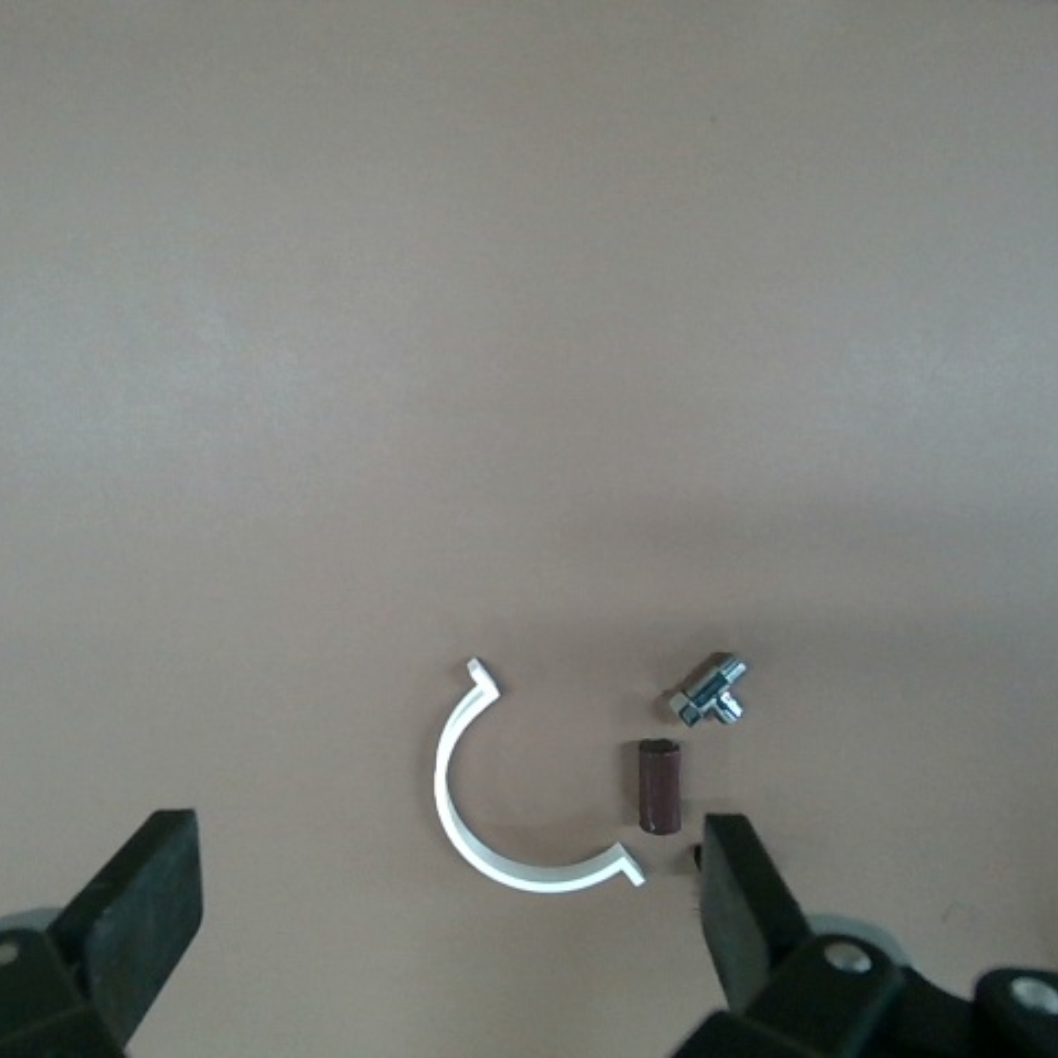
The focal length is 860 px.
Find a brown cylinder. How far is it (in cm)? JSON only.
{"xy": [657, 750], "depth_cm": 60.0}
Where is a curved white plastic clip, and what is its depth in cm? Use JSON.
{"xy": [534, 880], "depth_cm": 60.8}
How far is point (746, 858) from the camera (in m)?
0.13
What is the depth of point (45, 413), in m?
0.57
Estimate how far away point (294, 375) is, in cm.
57.8
